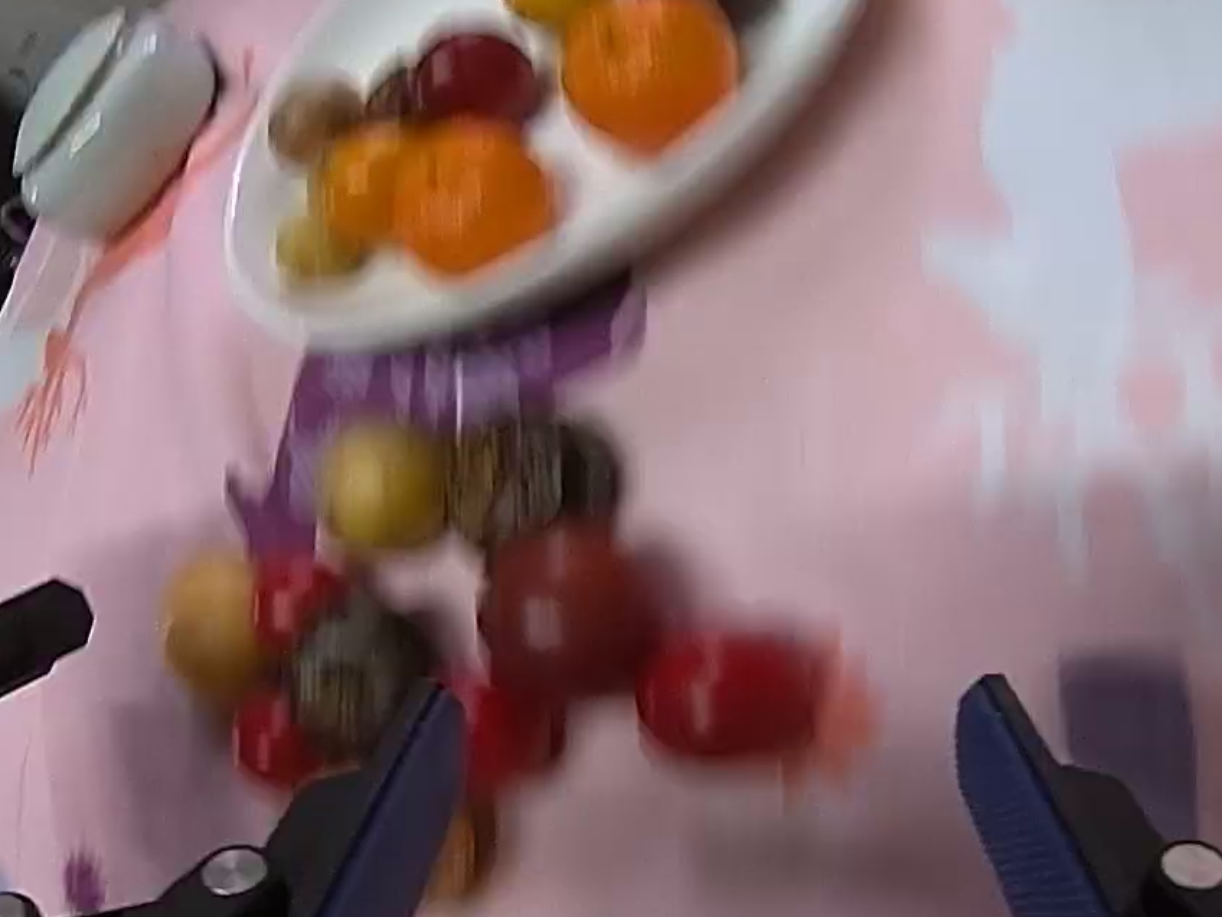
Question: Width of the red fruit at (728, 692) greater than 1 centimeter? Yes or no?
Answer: yes

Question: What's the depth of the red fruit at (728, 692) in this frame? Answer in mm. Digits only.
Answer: 154

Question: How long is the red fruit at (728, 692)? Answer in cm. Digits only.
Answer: 3.7

